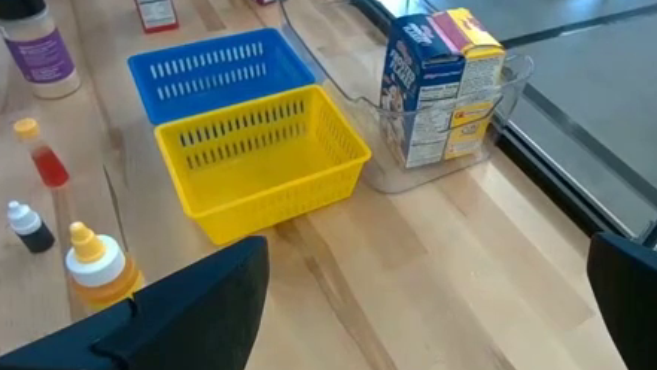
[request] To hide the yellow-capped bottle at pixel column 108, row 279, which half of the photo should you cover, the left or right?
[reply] left
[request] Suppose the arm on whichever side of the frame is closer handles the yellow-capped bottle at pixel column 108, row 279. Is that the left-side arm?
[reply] yes
